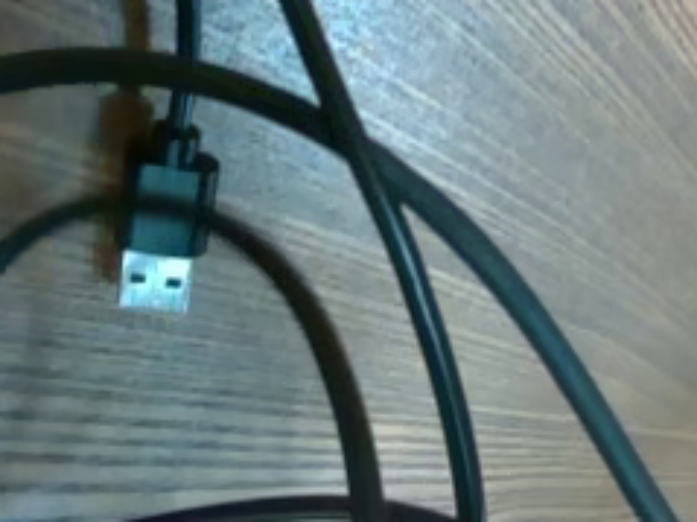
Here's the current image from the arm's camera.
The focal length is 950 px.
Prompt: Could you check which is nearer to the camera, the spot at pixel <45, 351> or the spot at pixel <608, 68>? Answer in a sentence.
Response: In the depth comparison of the spot at pixel <45, 351> and the spot at pixel <608, 68>, the closer one is the spot at pixel <45, 351>.

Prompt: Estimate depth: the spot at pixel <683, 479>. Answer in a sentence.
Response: From the viewpoint of this photo, the spot at pixel <683, 479> is 54.9 centimeters away.

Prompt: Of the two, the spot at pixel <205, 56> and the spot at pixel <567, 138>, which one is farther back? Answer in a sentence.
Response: Of the two, the spot at pixel <205, 56> and the spot at pixel <567, 138>, the farther is the spot at pixel <567, 138>.

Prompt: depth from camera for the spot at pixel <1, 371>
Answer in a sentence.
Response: The z-distance from the camera to the spot at pixel <1, 371> is 16.1 centimeters.

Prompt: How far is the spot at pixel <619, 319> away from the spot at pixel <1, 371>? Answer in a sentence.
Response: The distance from the spot at pixel <619, 319> to the spot at pixel <1, 371> is 23.4 centimeters.

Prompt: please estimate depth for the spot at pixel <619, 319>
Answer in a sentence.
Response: From the lens, the spot at pixel <619, 319> is about 33.5 centimeters away.

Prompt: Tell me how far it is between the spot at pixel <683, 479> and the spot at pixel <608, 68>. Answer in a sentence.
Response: From the spot at pixel <683, 479> to the spot at pixel <608, 68> it is 38.4 centimeters.

